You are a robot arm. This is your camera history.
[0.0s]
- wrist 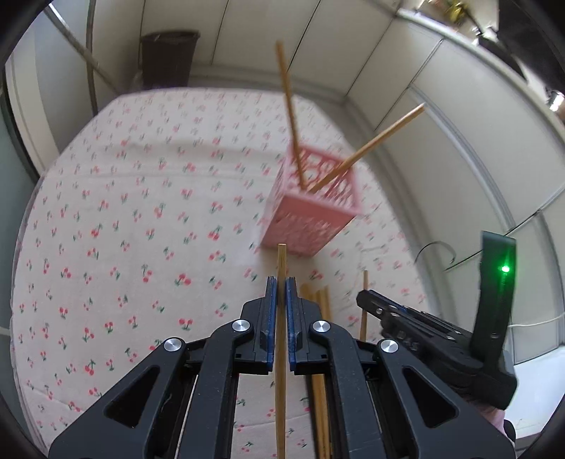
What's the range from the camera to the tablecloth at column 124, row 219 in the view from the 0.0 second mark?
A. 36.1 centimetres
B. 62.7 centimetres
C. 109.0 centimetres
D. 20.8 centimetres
D

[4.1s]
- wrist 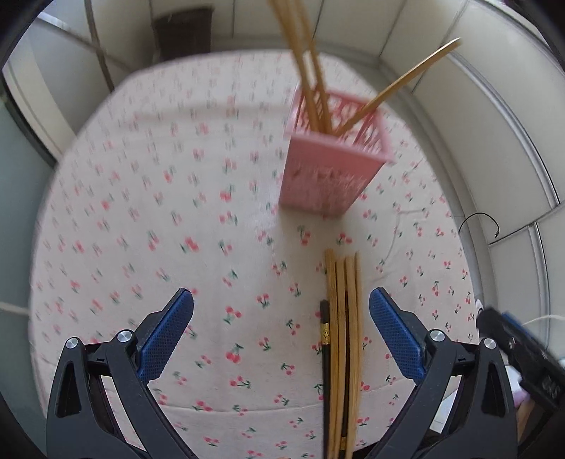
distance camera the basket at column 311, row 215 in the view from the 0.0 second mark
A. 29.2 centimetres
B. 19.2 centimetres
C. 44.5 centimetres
B

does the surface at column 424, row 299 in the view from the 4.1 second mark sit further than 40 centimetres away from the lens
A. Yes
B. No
B

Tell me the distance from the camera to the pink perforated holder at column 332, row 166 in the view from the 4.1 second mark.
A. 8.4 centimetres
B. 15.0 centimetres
B

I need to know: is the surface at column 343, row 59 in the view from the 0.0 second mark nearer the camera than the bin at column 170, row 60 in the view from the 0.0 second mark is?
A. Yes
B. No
B

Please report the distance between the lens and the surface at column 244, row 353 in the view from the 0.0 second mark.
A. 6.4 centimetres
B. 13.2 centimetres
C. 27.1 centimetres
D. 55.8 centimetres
A

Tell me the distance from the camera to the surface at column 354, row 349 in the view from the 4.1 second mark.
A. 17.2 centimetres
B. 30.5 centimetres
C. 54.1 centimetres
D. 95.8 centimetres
A

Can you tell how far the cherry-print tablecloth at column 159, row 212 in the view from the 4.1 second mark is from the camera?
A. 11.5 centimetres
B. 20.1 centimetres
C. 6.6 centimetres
B

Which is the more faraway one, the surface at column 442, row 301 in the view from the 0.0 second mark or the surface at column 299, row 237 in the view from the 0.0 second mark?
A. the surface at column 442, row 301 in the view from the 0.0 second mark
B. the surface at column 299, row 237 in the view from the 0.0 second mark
A

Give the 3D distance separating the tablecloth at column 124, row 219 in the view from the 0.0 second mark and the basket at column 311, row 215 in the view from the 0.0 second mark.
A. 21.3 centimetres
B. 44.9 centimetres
A

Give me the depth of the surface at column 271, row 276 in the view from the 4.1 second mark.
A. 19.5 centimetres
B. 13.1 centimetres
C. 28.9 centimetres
A

